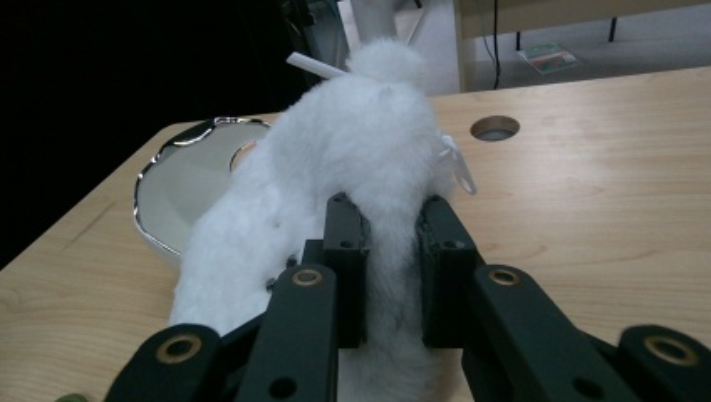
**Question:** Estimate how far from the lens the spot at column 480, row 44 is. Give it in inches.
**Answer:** 73.8 inches

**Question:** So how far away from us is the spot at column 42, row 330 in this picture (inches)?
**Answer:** 13.4 inches

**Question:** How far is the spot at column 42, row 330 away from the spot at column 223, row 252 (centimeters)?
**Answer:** 34.1 centimeters

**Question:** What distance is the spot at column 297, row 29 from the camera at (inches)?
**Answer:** 56.6 inches

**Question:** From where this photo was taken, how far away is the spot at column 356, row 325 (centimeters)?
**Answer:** 7.9 centimeters

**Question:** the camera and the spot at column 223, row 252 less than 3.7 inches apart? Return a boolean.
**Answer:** False

